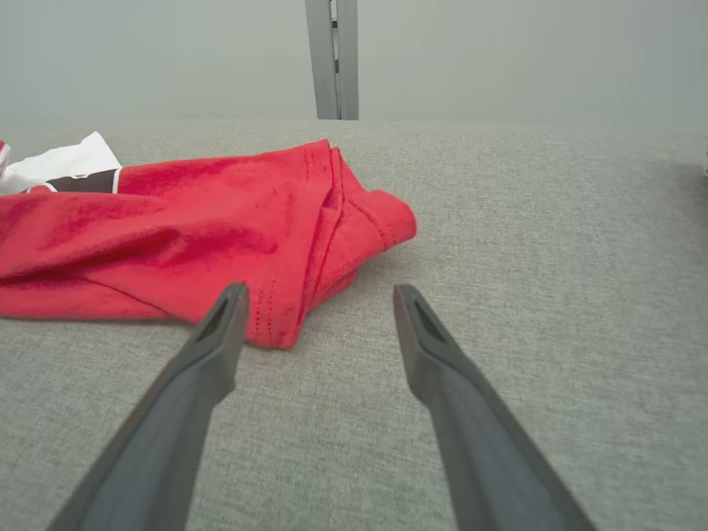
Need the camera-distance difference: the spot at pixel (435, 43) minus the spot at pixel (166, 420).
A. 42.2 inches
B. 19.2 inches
B
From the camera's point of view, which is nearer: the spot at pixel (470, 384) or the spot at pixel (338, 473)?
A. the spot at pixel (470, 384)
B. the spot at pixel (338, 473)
A
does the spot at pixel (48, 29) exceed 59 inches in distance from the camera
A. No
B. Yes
A
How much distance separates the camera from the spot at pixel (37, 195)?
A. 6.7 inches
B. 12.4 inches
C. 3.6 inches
A
